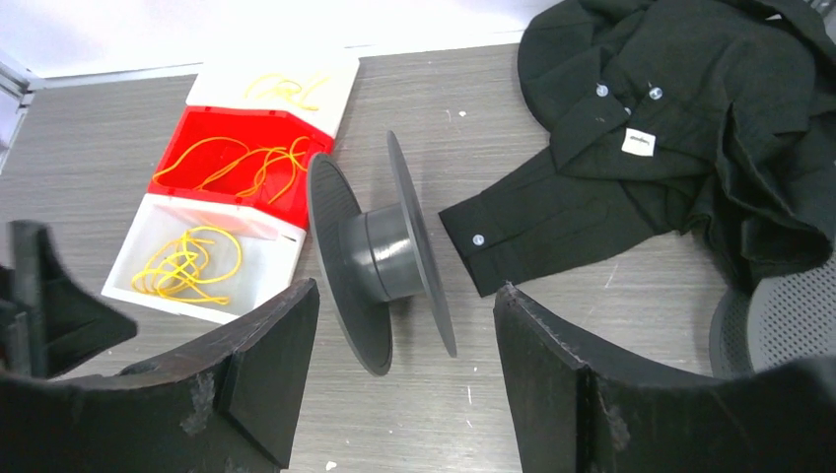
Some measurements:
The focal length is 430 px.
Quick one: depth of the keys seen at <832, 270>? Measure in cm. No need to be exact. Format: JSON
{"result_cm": null}
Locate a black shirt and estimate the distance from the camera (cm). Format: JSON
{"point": [670, 118], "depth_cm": 44}
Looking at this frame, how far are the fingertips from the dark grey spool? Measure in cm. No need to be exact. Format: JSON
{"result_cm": 19}
